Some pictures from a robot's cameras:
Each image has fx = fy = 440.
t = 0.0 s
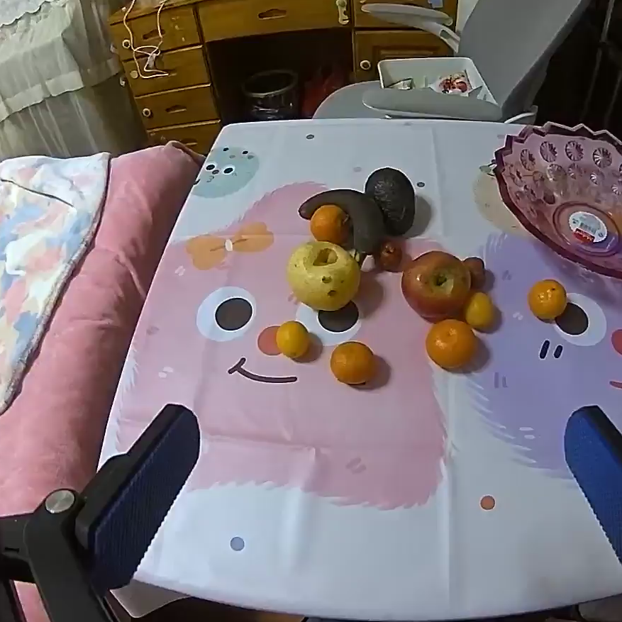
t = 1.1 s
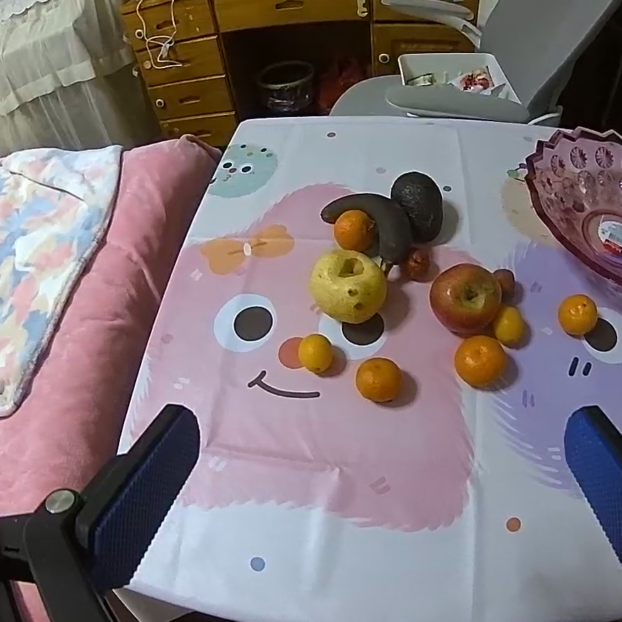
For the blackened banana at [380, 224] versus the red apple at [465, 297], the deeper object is the blackened banana.
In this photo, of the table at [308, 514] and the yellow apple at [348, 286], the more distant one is the yellow apple.
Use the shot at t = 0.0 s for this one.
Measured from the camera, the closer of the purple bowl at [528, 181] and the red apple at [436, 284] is the red apple.
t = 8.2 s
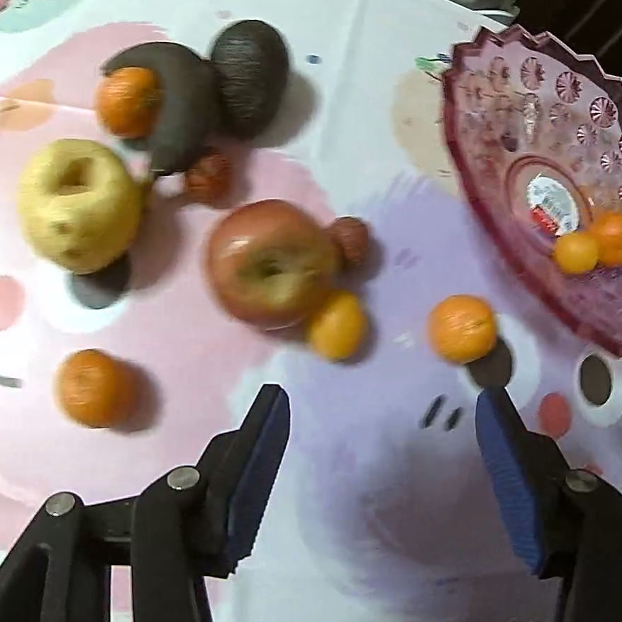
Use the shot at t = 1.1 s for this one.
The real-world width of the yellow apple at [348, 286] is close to 7.4 cm.
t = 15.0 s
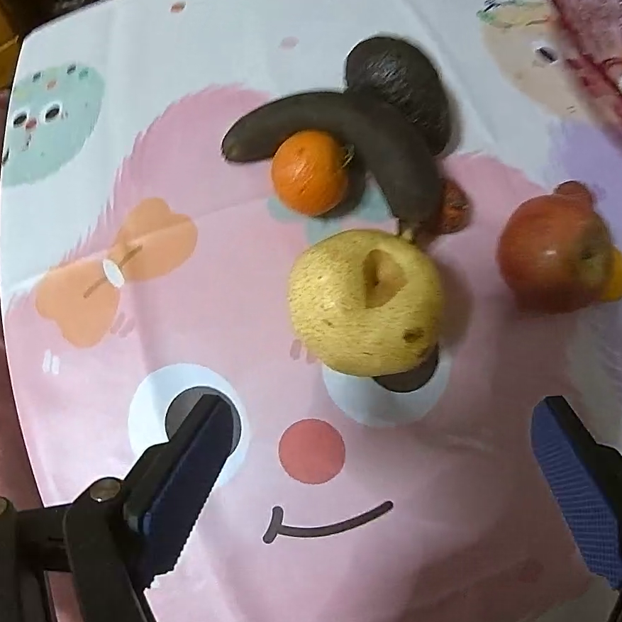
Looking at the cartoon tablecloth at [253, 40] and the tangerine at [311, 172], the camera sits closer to the tangerine.
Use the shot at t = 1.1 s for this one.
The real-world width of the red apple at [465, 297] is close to 6.9 cm.
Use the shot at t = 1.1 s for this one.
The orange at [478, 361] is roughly 4.8 cm across.
